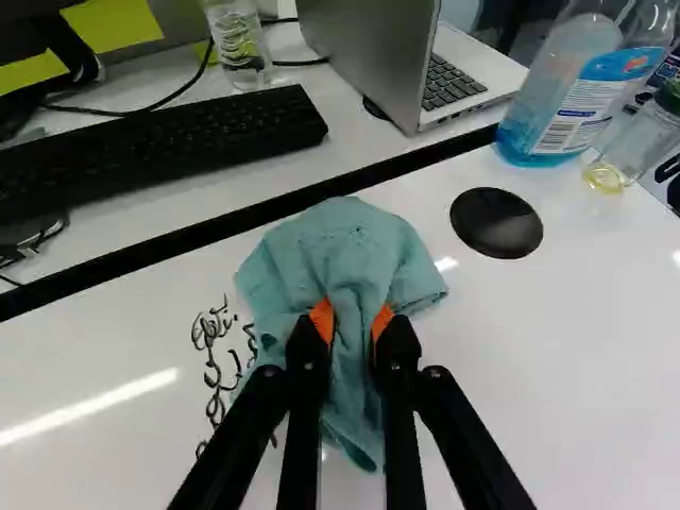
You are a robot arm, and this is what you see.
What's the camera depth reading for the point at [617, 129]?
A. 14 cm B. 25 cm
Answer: B
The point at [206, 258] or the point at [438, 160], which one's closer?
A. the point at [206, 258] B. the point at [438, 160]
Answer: A
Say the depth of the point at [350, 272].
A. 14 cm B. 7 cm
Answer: A
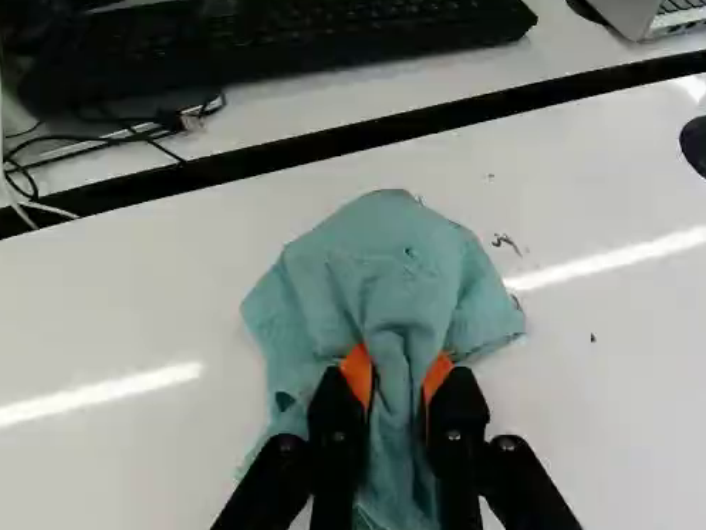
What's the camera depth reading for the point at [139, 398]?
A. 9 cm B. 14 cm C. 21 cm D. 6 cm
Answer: C
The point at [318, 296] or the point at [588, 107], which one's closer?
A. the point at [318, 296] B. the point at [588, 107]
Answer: A
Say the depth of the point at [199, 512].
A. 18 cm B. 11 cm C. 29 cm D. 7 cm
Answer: A
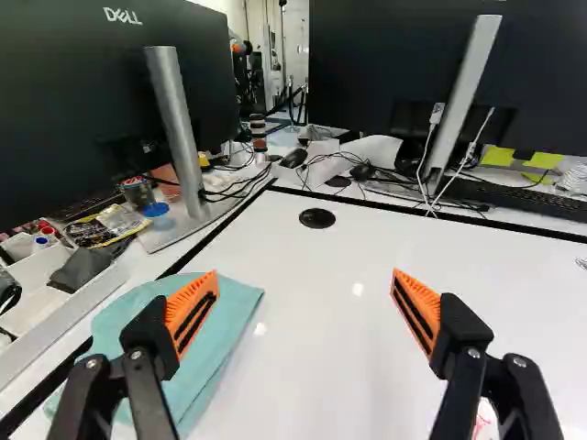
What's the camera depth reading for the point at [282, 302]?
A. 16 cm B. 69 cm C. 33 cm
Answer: C
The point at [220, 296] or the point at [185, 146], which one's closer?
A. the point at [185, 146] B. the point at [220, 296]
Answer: B
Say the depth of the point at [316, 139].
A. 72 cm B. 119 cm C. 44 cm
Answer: A
